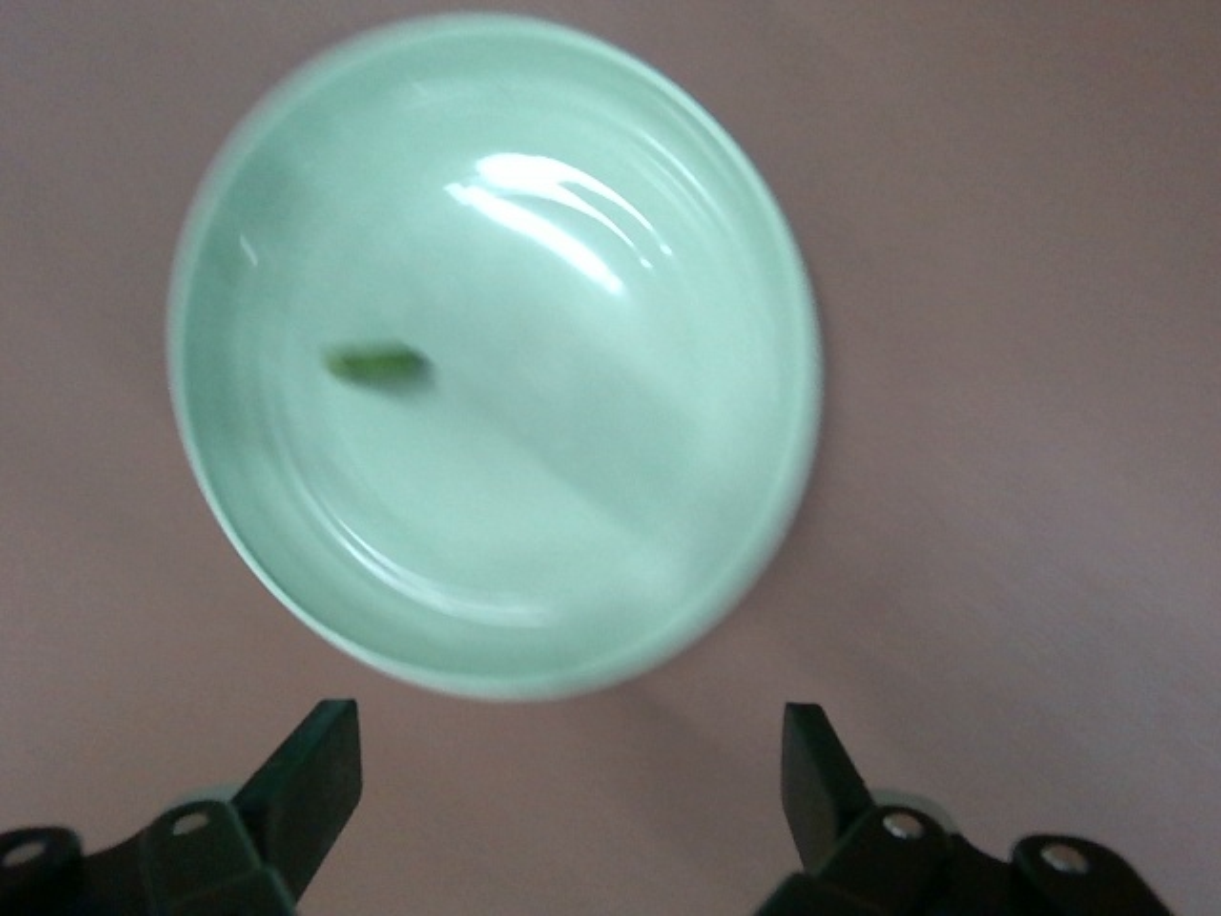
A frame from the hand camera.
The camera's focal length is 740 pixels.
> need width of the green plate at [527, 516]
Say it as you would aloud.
twenty-one centimetres
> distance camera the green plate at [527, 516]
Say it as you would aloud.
twenty-five centimetres
